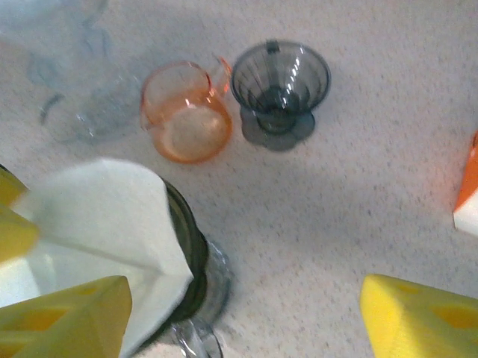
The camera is 12.7 inches above the counter.
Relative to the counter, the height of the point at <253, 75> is 2.3 inches.
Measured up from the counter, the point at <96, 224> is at 6.3 inches.
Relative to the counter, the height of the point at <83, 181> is 7.0 inches.
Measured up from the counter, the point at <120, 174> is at 7.0 inches.
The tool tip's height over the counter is 8.8 inches.
